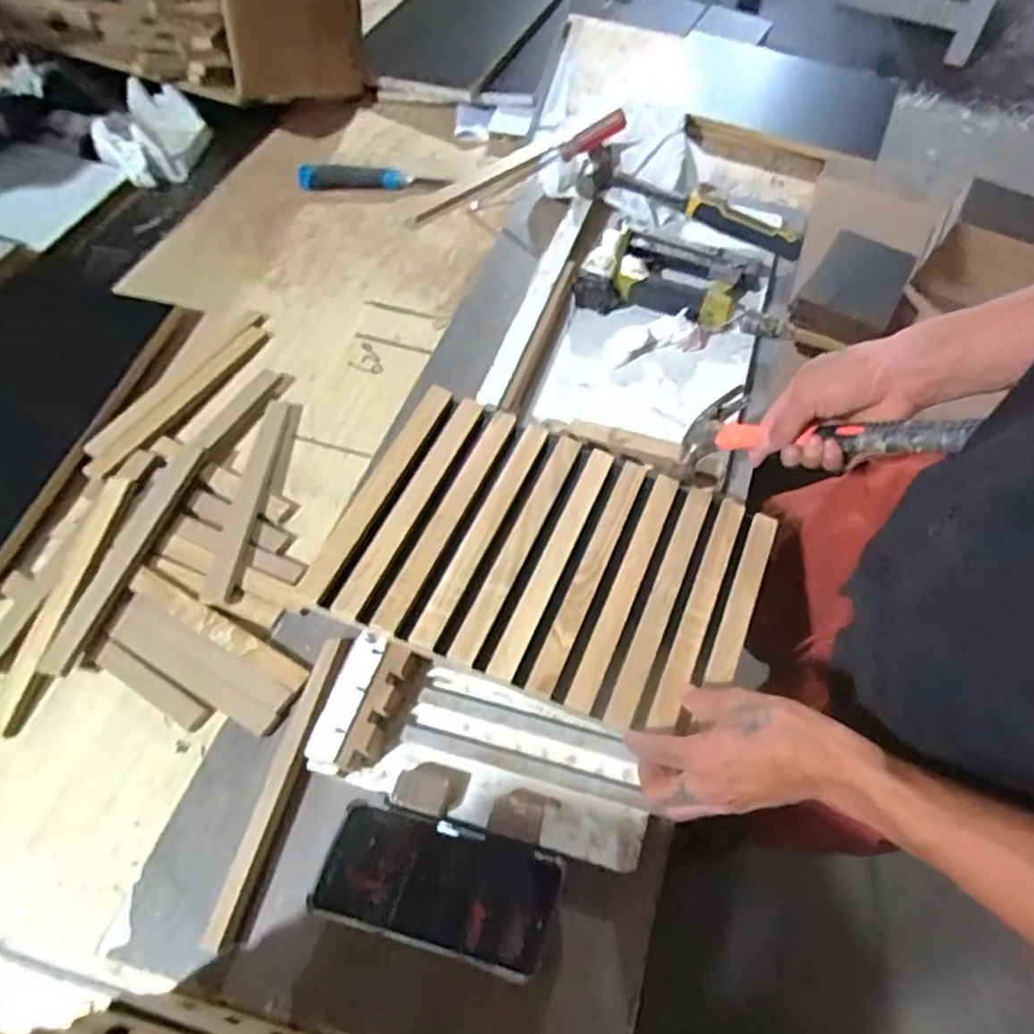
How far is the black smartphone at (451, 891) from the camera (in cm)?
43.7
